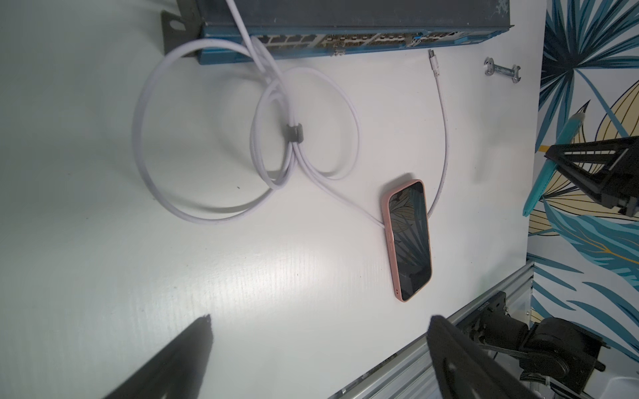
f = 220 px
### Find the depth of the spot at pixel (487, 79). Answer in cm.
About 40.2 centimeters

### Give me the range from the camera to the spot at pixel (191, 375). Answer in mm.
About 81 millimeters

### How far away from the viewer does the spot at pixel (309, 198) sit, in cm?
About 22.5 centimeters

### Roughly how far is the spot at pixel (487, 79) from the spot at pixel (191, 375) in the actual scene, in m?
About 0.542 meters

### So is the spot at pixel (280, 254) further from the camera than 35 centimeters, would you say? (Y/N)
N

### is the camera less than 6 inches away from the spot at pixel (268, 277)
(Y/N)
N

